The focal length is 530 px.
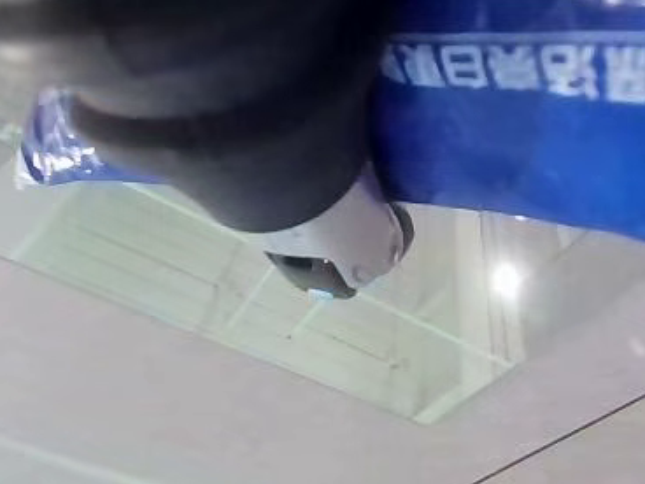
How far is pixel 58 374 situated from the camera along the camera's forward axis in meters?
0.798

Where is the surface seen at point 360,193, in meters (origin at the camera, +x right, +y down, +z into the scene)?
(0.006, -0.008, 0.084)

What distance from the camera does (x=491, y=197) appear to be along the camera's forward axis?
0.077m

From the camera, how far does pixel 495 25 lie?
0.059 meters

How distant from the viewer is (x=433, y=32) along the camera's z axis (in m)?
0.063

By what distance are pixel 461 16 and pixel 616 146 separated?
0.082ft

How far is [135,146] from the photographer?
6.4 centimetres

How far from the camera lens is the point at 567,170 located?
0.068 metres

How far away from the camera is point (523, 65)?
0.061 meters

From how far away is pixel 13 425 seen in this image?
0.926m

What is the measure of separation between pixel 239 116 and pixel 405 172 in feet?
0.101

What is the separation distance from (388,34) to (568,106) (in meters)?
0.024

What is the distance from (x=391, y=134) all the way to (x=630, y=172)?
0.033m

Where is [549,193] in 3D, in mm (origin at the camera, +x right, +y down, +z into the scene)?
(32, -7, 71)

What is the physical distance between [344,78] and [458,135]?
19 millimetres

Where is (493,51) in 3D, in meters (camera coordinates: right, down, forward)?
(0.021, -0.023, 0.061)

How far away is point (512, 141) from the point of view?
0.069 m

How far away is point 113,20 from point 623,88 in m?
0.054
